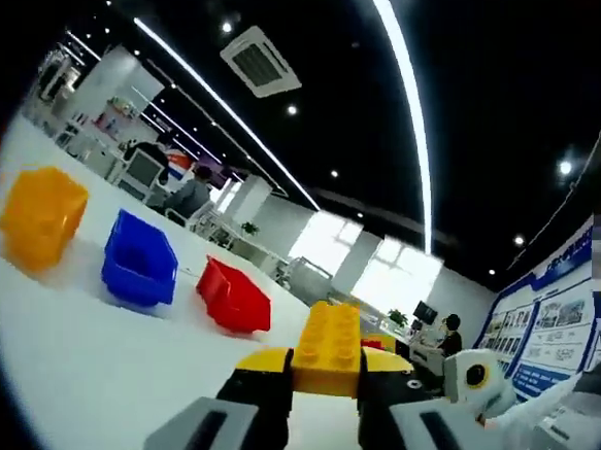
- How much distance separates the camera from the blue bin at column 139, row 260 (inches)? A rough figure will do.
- About 13 inches.
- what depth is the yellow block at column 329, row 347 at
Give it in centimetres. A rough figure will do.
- Maybe 10 centimetres.
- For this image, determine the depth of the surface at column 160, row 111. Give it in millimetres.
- 4279 millimetres, roughly.
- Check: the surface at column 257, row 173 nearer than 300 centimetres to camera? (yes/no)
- No
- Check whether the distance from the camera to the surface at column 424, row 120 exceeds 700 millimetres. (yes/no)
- Yes
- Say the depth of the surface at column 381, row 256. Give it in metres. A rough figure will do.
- About 4.75 metres.
